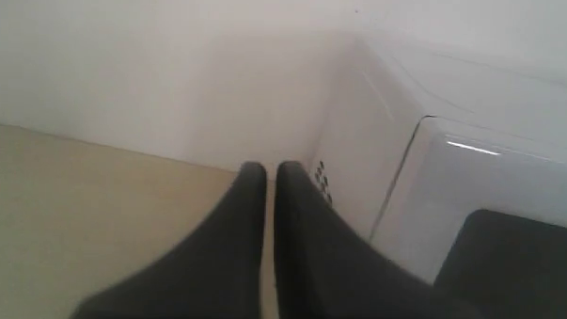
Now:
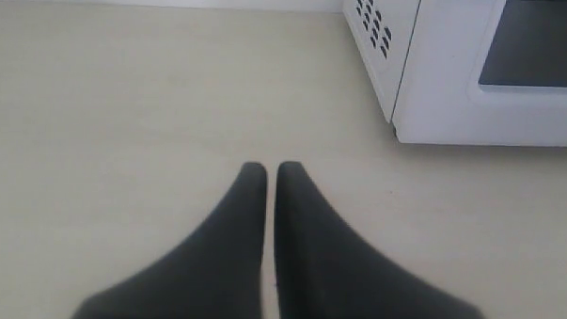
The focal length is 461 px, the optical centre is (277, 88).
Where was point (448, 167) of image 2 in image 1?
out of view
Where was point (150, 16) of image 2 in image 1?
[123, 160]
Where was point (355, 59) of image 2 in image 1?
hidden
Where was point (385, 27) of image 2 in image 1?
hidden
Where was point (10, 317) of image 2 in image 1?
out of view
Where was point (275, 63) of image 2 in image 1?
hidden
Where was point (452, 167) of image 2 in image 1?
out of view
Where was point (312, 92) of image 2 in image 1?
hidden
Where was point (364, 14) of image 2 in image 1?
hidden
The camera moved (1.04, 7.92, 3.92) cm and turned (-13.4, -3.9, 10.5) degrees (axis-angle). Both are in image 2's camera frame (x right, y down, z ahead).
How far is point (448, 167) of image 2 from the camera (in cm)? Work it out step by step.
In image 1: out of view, so can't triangulate
Estimated depth ≈ 40.2 cm
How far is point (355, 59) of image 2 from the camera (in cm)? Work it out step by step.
In image 1: hidden, so can't triangulate
Estimated depth ≈ 56.4 cm
